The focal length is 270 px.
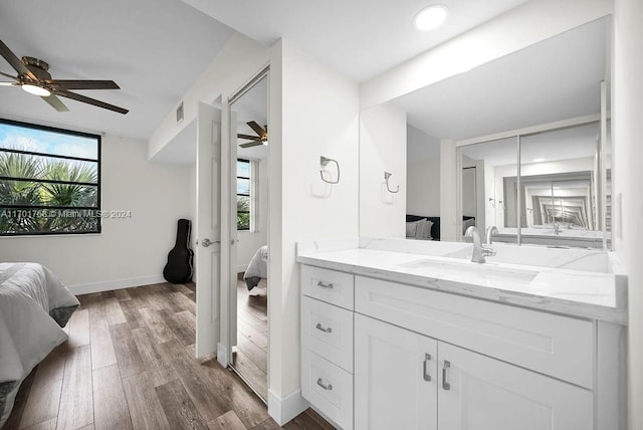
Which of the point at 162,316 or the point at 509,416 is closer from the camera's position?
the point at 509,416

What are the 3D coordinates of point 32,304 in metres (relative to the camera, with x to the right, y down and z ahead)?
(-2.04, 0.64, 1.88)

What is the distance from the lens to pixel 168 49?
2.15 m

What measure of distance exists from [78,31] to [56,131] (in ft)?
9.44

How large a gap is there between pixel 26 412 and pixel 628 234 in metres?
2.84

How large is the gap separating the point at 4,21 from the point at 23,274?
1.87m

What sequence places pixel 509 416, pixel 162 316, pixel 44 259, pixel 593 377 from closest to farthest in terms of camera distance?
pixel 593 377 < pixel 509 416 < pixel 162 316 < pixel 44 259

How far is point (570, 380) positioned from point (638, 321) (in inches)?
13.5

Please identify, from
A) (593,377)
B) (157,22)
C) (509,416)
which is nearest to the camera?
(593,377)

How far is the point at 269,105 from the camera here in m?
1.57

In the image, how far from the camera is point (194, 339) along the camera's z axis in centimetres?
247

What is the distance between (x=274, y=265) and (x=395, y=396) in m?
0.85

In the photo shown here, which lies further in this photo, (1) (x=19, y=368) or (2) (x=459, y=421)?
(1) (x=19, y=368)

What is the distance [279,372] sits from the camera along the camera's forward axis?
1.47 metres

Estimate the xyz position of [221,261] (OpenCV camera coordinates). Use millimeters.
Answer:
(-784, 366, 2084)

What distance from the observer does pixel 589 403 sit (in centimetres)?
70

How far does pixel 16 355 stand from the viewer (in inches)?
62.8

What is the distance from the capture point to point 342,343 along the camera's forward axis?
4.28ft

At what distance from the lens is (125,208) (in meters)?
4.34

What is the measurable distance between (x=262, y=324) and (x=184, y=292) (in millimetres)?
2183

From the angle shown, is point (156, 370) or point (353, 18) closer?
point (353, 18)

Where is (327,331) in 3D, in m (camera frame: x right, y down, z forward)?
(0.03, 0.60, 1.37)

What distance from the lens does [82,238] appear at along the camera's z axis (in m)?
4.01
